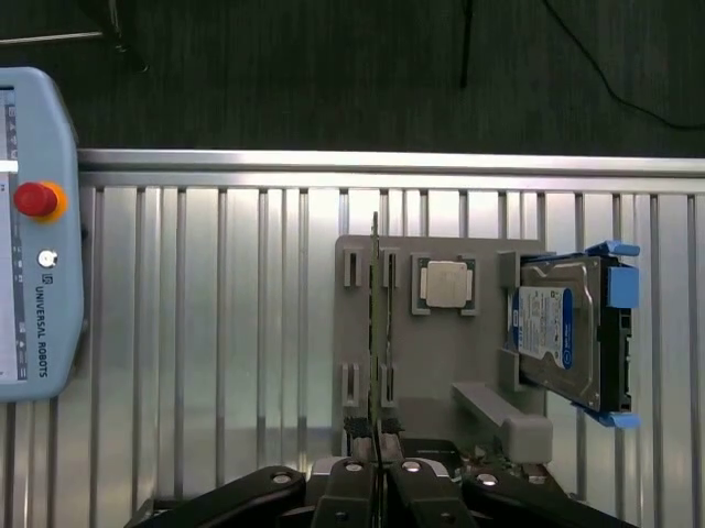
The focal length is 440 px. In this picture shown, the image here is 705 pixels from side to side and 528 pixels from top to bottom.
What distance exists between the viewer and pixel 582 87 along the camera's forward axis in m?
1.344

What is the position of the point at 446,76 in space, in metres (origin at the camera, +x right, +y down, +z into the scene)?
(0.290, -0.589, 1.318)

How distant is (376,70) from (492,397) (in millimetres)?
1173

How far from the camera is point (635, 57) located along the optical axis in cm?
136.2

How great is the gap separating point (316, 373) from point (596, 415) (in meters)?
0.239

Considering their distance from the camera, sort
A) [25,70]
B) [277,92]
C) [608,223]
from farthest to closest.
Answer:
[277,92] → [608,223] → [25,70]

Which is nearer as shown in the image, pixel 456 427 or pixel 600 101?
pixel 456 427

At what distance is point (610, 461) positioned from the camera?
433mm

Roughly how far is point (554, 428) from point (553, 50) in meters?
1.320

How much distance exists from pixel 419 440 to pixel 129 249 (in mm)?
329

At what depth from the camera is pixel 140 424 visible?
41.4 centimetres

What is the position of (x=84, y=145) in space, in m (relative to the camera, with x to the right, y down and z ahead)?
(-0.779, -0.360, 1.251)

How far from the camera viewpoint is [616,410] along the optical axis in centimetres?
27.7

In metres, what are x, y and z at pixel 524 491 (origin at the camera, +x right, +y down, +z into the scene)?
(0.039, 0.049, 0.096)

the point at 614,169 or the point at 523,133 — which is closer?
the point at 614,169

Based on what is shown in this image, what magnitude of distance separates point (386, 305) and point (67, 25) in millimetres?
1440

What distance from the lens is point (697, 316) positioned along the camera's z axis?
1.451ft

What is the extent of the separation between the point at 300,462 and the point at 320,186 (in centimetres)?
27.0

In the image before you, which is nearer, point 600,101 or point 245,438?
point 245,438

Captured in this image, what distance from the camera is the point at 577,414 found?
434 mm

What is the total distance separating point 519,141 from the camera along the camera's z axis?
1317mm

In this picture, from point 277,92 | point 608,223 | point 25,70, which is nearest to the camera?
point 25,70

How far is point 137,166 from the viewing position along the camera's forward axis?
1.395ft
